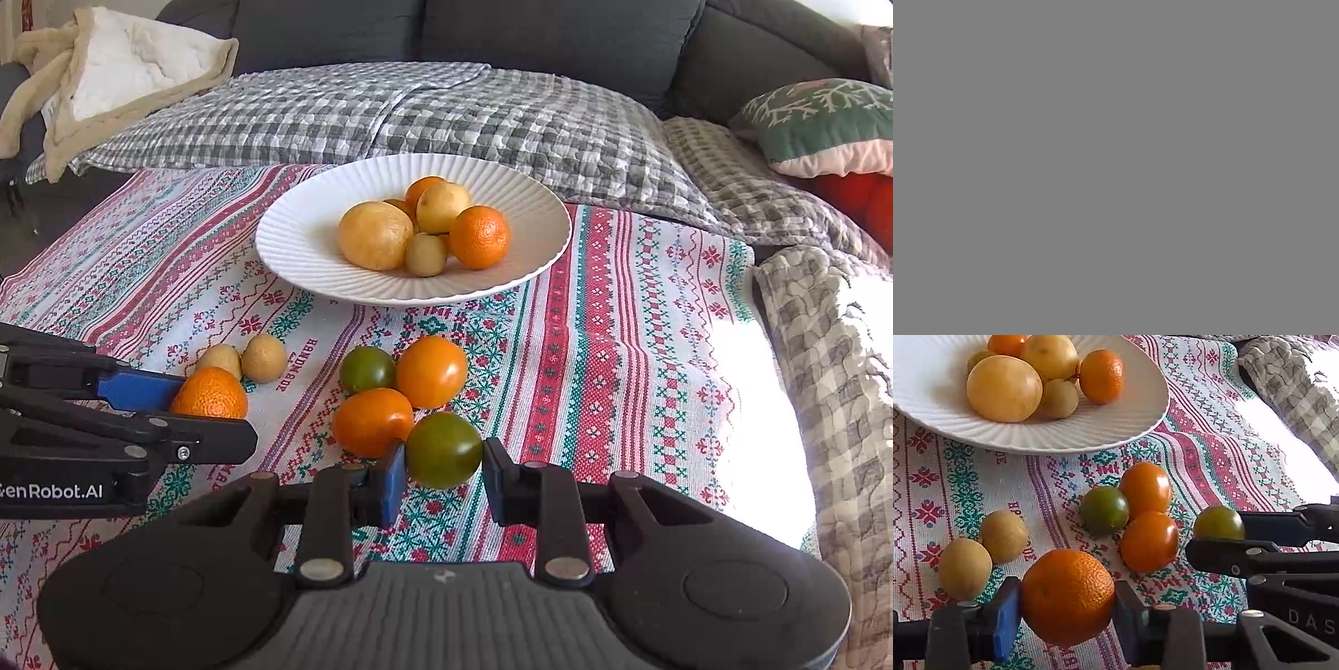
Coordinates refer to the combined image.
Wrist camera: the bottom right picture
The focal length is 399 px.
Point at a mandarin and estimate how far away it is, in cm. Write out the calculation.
Position in the image: (1067, 598)
Edges: (1037, 559), (1098, 635)
Size in pixels = √((1098 − 1037)² + (635 − 559)²) = 97 px
True size ≈ 3.4 cm
Depth = focal length × true size / size in pixels = 399 × 3.4 / 97 = 14.0 cm
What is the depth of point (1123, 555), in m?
0.207
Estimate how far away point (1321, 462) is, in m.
0.349
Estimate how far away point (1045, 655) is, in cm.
17.0
